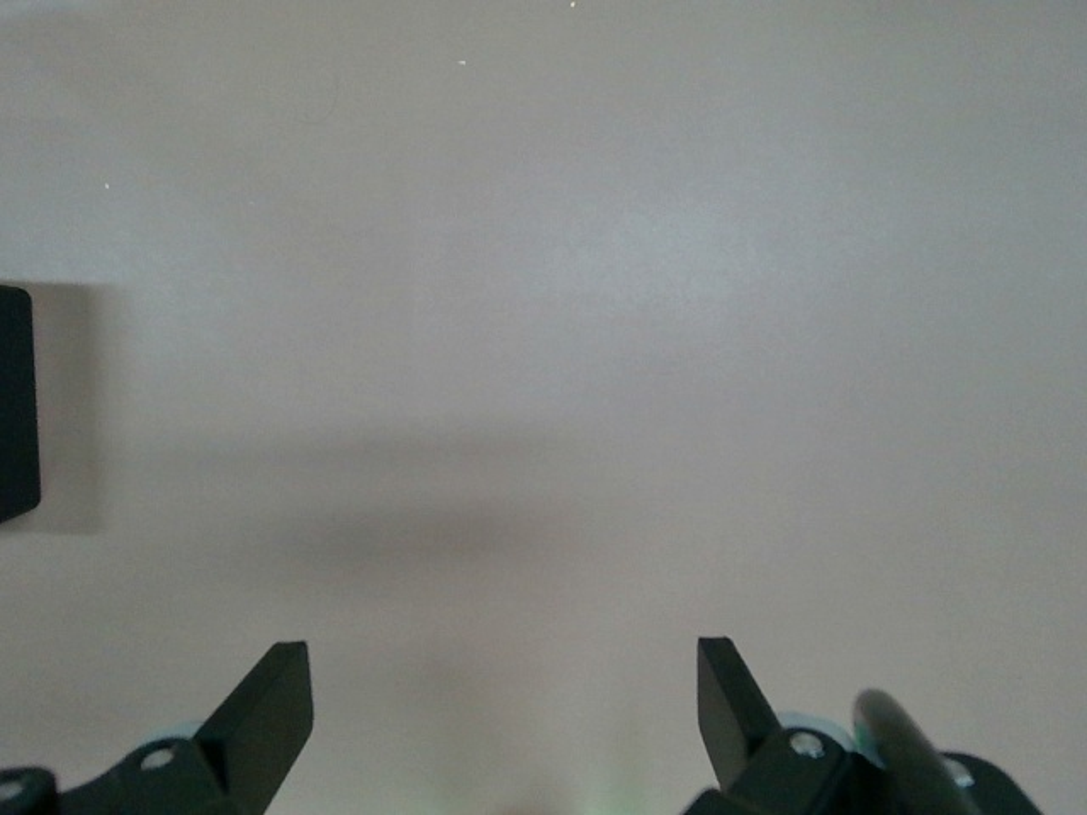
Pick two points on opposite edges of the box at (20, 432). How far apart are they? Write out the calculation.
Physical size ~ 22.4 cm
Opposite edges: (20, 287), (20, 515)
Size in pixels = 515 - 287 = 228 px
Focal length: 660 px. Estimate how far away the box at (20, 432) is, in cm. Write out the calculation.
Depth = focal length * physical size / size in pixels = 660 * 22.4 / 228 = 64.8 cm
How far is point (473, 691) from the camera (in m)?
0.69
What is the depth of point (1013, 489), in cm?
64.4
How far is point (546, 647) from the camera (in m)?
0.68
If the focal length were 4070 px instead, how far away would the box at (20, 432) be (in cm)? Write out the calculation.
Depth = focal length * physical size / size in pixels = 4070 * 22.4 / 228 = 399.9 cm
